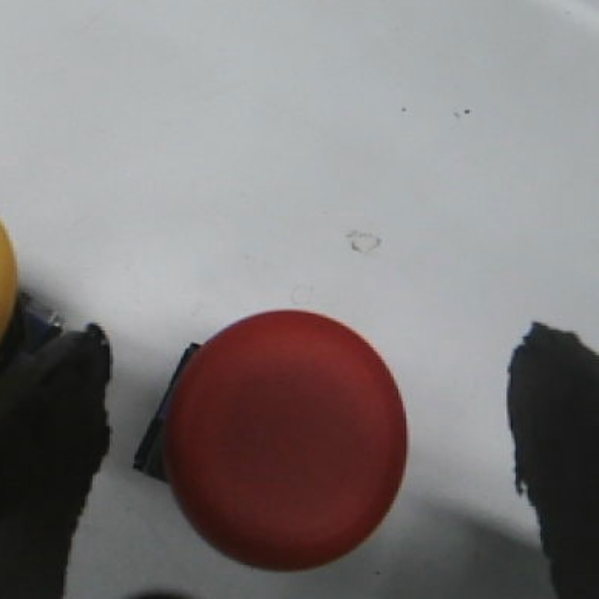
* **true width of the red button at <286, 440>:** 0.038 m
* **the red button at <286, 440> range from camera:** 0.117 m
